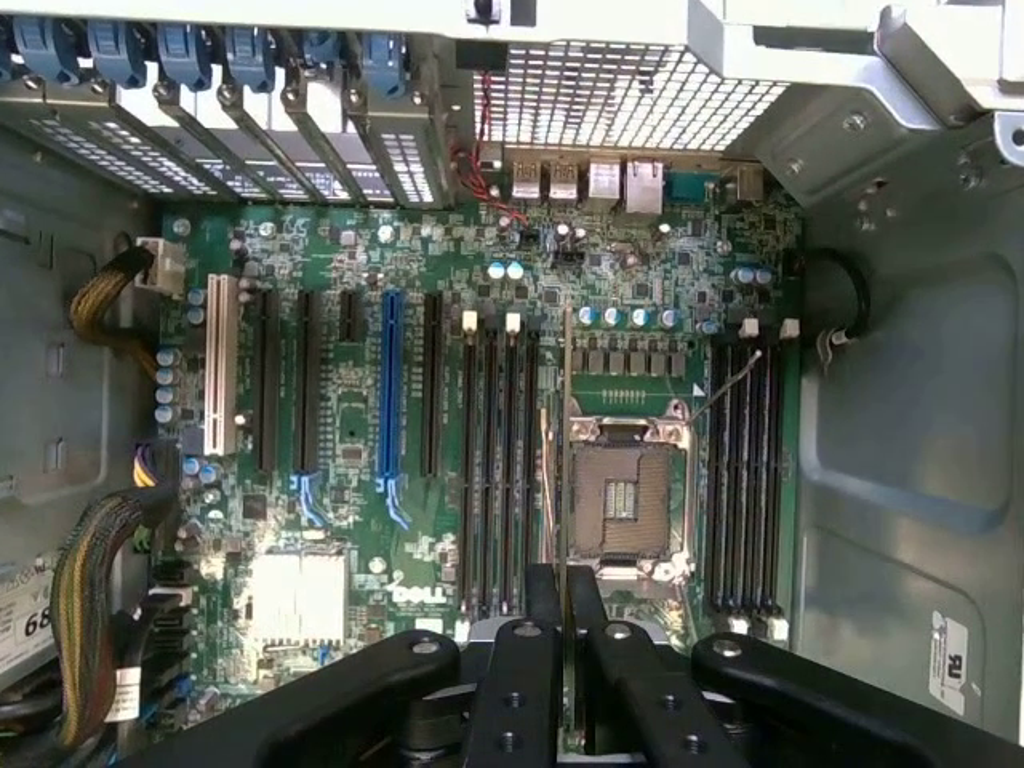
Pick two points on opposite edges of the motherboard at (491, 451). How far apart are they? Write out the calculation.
Physical size ≈ 30.3 cm
Opposite edges: (183, 465), (794, 438)
Size in the image = sqrt((794 - 183)^2 + (465 - 438)^2) = 612 px
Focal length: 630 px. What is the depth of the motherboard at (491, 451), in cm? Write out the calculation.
Depth = focal length * physical size / size in the image = 630 * 30.3 / 612 = 31.2 cm
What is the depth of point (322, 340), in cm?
31.2
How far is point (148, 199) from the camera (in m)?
0.30
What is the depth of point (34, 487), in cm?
23.7
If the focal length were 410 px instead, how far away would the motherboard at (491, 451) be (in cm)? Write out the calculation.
Depth = focal length * physical size / size in the image = 410 * 30.3 / 612 = 20.3 cm
